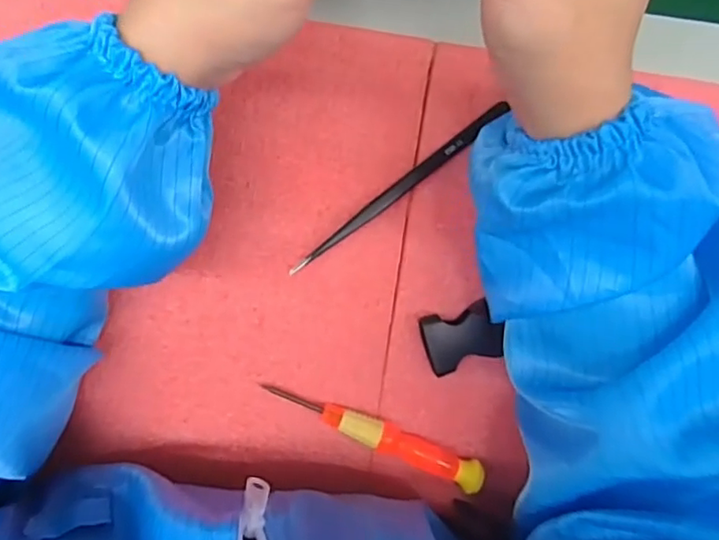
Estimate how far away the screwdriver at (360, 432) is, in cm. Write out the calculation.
Edge pixels: (261, 383), (483, 486)
True size across the line of sight: about 12.3 cm
Size in pixels = sqrt((483 - 261)^2 + (486 - 383)^2) = 245 px
Focal length: about 590 px
Depth = focal length * true size / size in pixels = 590 * 12.3 / 245 = 29.6 cm
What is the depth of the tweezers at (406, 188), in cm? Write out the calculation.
Edge pixels: (291, 275), (508, 104)
True size across the line of sight: about 13.9 cm
Size in pixels = sqrt((508 - 291)^2 + (275 - 104)^2) = 276 px
Depth = focal length * true size / size in pixels = 590 * 13.9 / 276 = 29.7 cm
